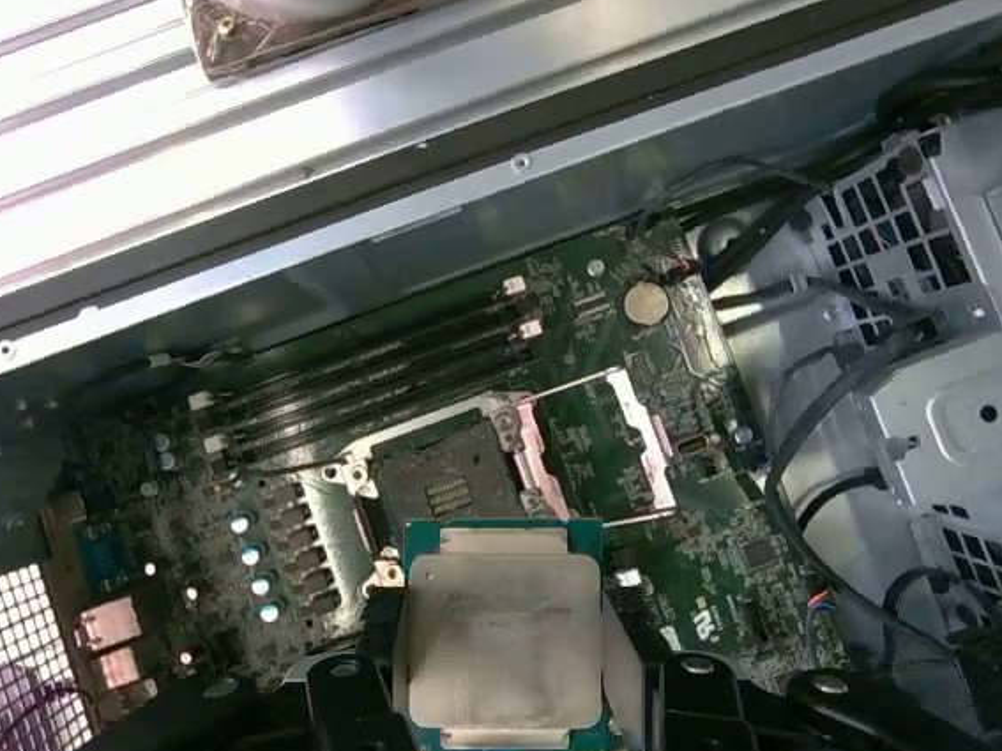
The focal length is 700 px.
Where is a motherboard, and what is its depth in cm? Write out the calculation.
Position in the image: (227, 516)
Opposite edges: (79, 650), (759, 437)
Span in the image = √((759 - 79)² + (650 - 437)²) = 713 px
Physical span ≈ 30.5 cm
Depth = focal length · physical span / span in the image = 700 · 30.5 / 713 = 29.9 cm
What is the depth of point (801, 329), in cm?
33.4
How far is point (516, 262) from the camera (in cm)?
32.4
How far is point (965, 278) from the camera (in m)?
0.25
